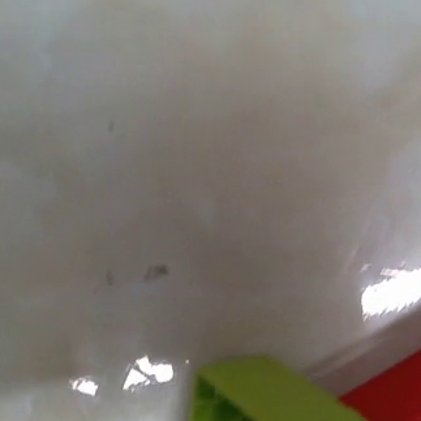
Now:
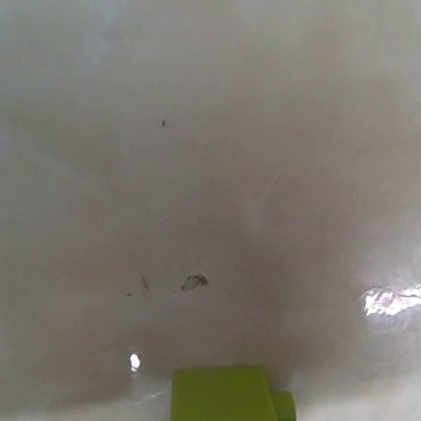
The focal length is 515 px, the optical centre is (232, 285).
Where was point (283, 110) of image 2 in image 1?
[220, 105]
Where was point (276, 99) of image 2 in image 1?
[212, 96]
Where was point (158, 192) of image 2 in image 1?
[112, 191]
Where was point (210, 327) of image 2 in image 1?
[175, 314]
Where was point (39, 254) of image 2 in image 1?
[9, 259]
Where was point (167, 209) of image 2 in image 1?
[122, 206]
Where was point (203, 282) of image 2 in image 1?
[164, 271]
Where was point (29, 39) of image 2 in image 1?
out of view
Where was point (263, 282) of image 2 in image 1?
[220, 267]
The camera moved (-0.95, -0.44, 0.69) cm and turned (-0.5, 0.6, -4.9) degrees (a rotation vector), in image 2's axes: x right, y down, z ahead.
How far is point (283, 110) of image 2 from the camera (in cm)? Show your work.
Same point in image 1: (220, 105)
Lens distortion: small
Without the rotation = (220, 105) rotated by (0.5, -0.6, 4.9) degrees = (230, 99)
Shift in x = 230 - 283 = -53 px
Pixels from centre = 230 - 232 = -2 px
Depth = (focal length * move right - pixels from centre * move ahead) / shift = (515 * (-0.95) - (-2) * 0.69) / (-53) = (-489.25 - (-1.38)) / (-53) = -487.87 / (-53) = 9.2 cm
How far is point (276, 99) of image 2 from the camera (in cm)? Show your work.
Same point in image 1: (212, 96)
Lens distortion: small
Without the rotation = (212, 96) rotated by (0.5, -0.6, 4.9) degrees = (223, 90)
Shift in x = 223 - 276 = -53 px
Pixels from centre = 223 - 232 = -9 px
Depth = (focal length * move right - pixels from centre * move ahead) / shift = (515 * (-0.95) - (-9) * 0.69) / (-53) = (-489.25 - (-6.21)) / (-53) = -483.04 / (-53) = 9.1 cm
